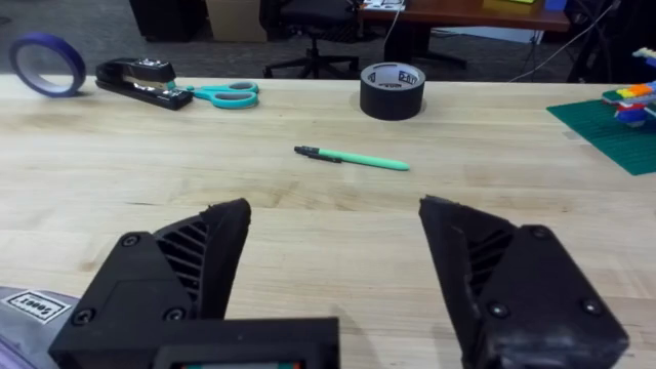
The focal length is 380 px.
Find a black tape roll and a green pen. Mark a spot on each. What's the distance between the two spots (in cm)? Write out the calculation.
Black tape roll: at (391, 77), depth ≈ 57.1 cm
Green pen: at (335, 157), depth ≈ 46.5 cm
Difference in the image plane ≈ 15.4 cm
Depth difference = 57.1 - 46.5 = 10.6 cm
Distance = √(difference in the image plane² + depth difference²) = √(15.4² + 10.6²) = 18.7 cm
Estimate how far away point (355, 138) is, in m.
0.506
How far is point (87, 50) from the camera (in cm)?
322.6
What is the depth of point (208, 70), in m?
2.866
